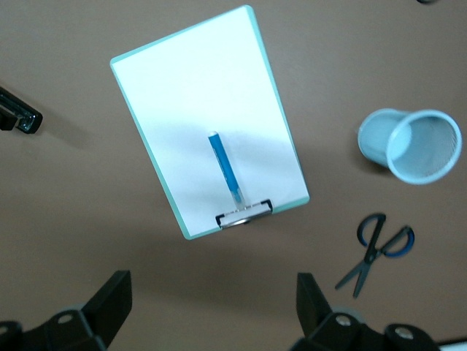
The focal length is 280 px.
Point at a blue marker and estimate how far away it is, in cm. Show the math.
Pixel: (214, 139)
Edge pixels: (212, 132), (242, 208)
Size in pixels = sqrt((242 - 212)^2 + (208 - 132)^2) = 82 px
Physical size ≈ 13.3 cm
Depth = focal length * physical size / size in pixels = 280 * 13.3 / 82 = 45.4 cm
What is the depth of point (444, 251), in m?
0.481
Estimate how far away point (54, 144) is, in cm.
45.3
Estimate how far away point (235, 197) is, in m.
0.456
